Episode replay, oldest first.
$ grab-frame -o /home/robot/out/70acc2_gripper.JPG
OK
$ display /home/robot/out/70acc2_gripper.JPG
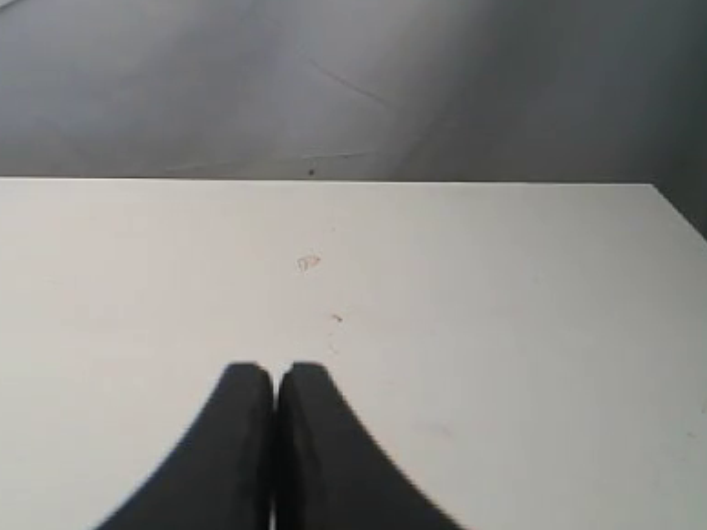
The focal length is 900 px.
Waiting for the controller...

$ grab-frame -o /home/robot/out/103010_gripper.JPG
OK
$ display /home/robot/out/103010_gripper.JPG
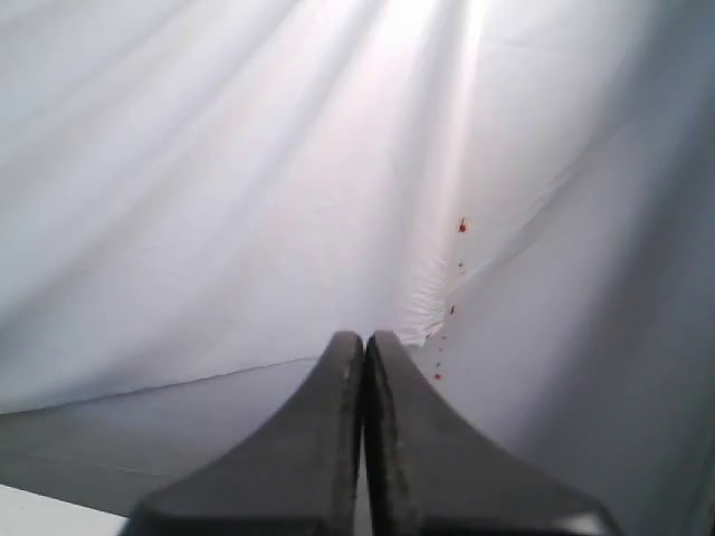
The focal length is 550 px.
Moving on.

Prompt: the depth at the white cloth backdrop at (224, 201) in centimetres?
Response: Estimated at 87.4cm.

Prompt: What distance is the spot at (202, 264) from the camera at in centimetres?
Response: Around 89.9cm.

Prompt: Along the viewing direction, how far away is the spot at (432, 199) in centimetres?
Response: Close to 84.6cm.

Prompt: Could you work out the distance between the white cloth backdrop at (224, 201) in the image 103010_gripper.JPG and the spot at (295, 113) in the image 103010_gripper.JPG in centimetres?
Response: The distance is about 17.9cm.

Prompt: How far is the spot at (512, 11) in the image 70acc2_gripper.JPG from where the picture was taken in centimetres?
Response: It's roughly 96.8cm from the lens.

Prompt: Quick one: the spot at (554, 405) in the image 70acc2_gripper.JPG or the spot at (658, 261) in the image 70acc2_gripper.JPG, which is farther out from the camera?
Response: The spot at (658, 261) in the image 70acc2_gripper.JPG lies farther out.

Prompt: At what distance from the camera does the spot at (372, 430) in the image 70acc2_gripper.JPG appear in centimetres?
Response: That's 45.1cm.

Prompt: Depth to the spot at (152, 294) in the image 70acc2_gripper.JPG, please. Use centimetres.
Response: Roughly 54.6cm from the viewpoint.

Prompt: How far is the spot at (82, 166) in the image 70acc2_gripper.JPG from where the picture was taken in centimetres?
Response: Depth: 98.7cm.

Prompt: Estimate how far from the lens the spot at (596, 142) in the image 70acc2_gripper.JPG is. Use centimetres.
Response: Depth: 105.1cm.

